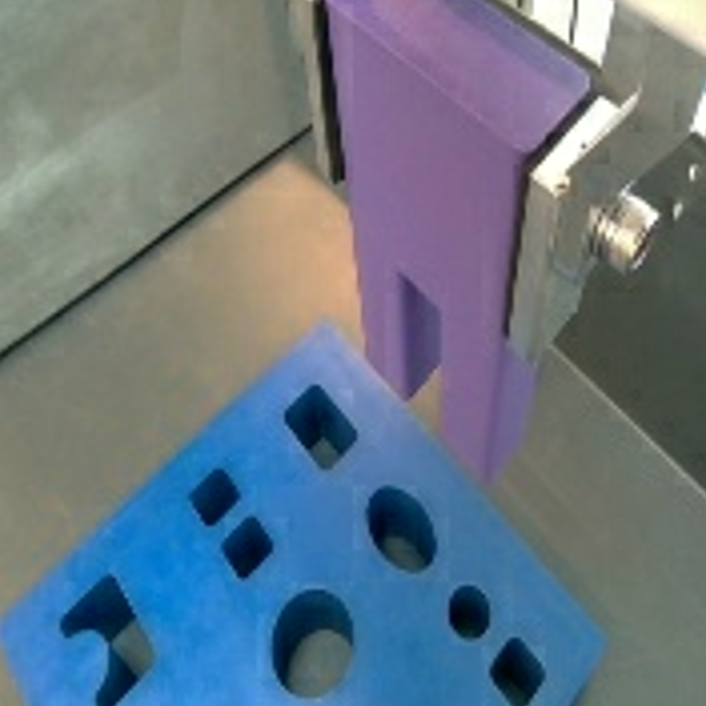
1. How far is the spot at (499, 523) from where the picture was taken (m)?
0.345 m
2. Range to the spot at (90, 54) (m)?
0.516 m
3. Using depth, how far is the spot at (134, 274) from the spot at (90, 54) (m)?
0.136 m
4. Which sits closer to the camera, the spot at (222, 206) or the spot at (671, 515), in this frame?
the spot at (671, 515)
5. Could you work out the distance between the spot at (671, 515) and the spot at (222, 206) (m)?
0.396 m
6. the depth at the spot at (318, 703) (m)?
0.309 m
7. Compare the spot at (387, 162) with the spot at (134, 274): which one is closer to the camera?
the spot at (387, 162)
